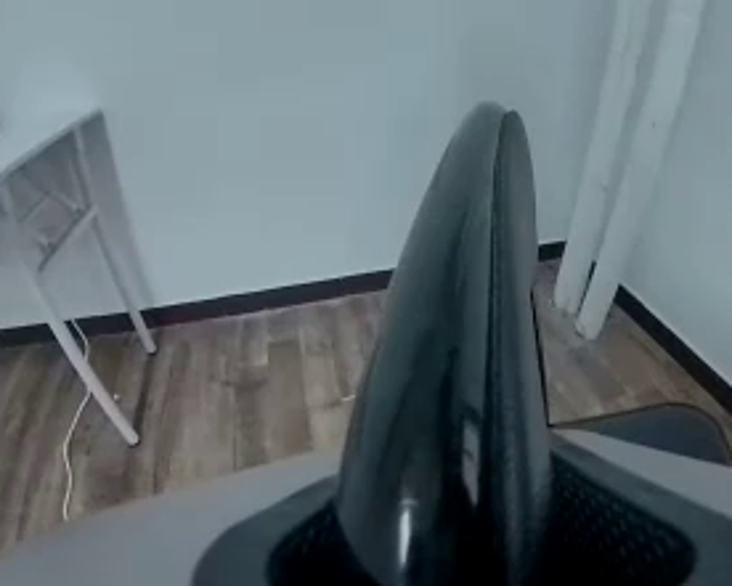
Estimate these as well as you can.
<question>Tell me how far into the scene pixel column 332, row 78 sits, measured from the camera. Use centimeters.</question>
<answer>approx. 108.0 centimeters</answer>
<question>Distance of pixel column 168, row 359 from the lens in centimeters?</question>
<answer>approx. 135.5 centimeters</answer>
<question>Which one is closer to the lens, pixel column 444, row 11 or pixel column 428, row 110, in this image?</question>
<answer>pixel column 444, row 11</answer>
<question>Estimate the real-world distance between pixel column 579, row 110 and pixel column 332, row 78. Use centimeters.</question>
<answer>approx. 88.4 centimeters</answer>
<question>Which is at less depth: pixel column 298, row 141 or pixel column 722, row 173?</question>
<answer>pixel column 722, row 173</answer>
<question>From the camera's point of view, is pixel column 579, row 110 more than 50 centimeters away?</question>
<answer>yes</answer>
